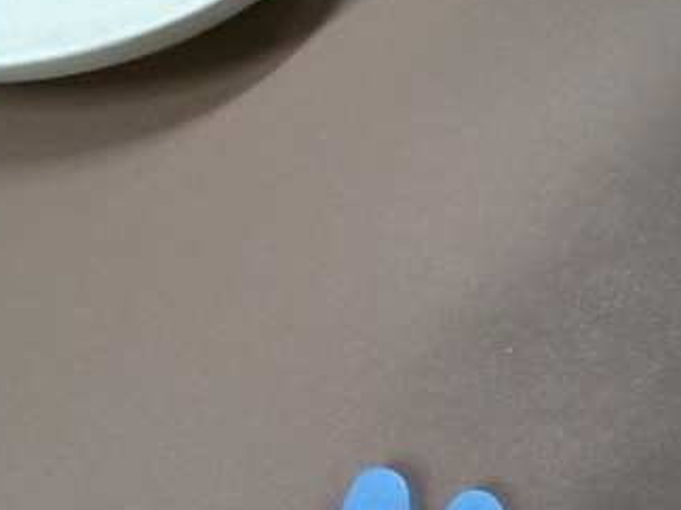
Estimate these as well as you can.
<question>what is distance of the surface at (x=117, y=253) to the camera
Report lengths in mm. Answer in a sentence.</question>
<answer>Its depth is about 193 mm.</answer>
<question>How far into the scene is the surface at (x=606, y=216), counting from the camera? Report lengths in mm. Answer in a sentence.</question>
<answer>I'd estimate 182 mm.</answer>
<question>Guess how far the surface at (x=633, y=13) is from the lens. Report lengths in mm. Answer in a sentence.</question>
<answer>It's 203 mm away.</answer>
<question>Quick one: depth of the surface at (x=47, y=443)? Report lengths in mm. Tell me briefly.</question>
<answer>178 mm from the camera.</answer>
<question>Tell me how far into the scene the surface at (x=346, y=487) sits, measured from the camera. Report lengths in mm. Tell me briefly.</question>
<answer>Roughly 166 mm from the viewpoint.</answer>
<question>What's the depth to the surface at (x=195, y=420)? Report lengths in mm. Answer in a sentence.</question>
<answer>It's about 176 mm away.</answer>
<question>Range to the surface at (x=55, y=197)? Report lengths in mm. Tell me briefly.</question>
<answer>201 mm or so.</answer>
